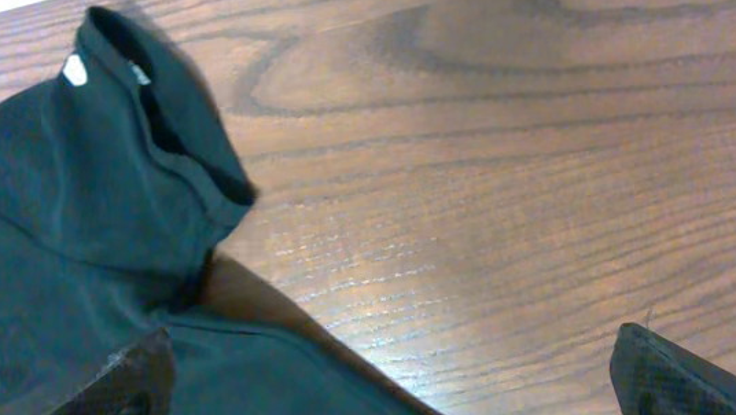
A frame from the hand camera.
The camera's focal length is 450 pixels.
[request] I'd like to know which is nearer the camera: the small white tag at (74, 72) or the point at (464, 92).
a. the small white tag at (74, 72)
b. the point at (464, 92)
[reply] b.
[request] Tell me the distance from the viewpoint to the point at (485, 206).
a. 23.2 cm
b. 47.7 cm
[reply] a.
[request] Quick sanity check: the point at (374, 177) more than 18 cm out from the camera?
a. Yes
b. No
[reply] a.
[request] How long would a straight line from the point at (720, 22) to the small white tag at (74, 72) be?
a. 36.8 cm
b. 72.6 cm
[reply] a.
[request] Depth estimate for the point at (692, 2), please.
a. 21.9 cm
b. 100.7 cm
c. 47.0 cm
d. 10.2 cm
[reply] a.
